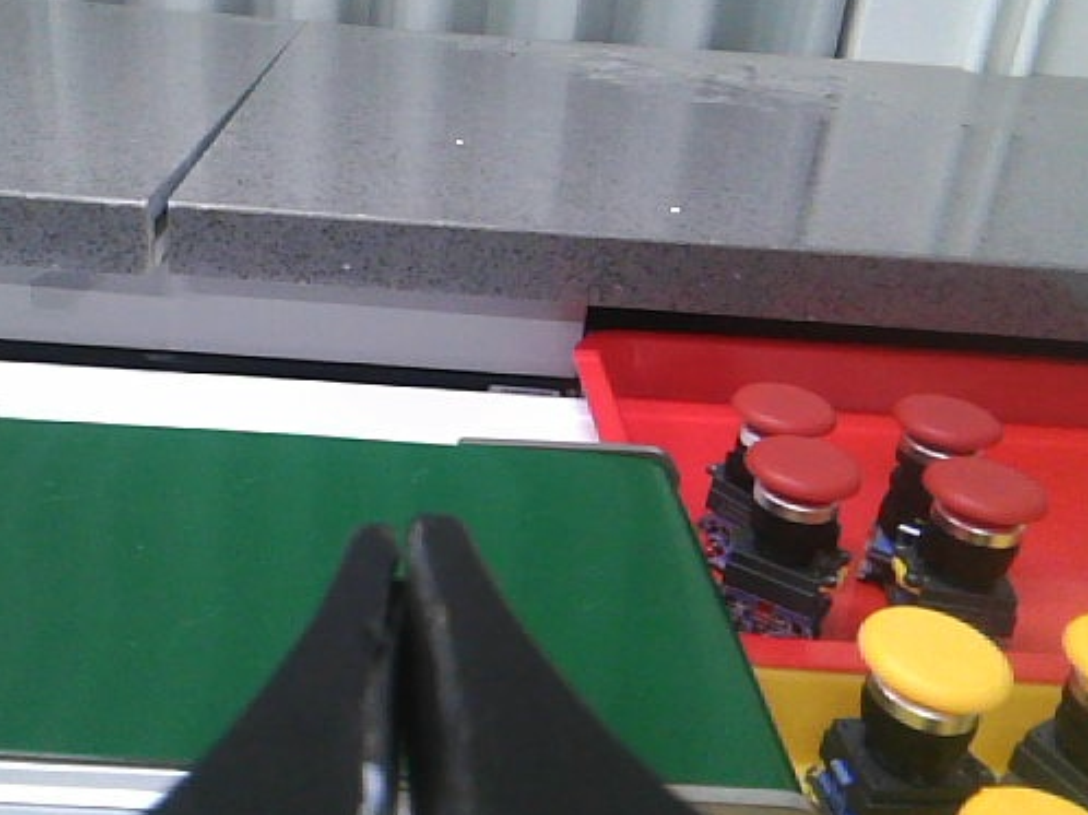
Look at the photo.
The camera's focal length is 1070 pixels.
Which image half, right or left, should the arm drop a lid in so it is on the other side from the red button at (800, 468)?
left
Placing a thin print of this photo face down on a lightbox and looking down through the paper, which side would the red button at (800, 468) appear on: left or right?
left
